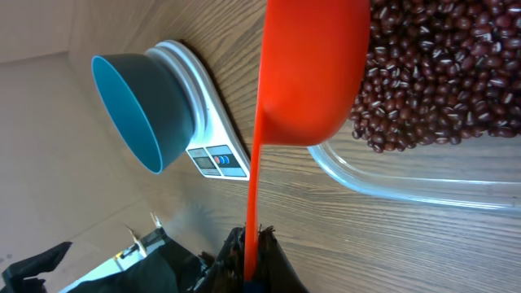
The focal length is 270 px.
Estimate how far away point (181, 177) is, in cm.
63.9
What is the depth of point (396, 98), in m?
0.159
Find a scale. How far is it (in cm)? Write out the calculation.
Location: (216, 151)
Endpoints: (163, 40), (228, 178)
Size in the image = √((228 - 163)² + (178 - 40)²) = 153 px
Actual size ≈ 21.6 cm
Depth = focal length × actual size / size in the image = 270 × 21.6 / 153 = 38.1 cm
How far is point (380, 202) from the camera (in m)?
0.244
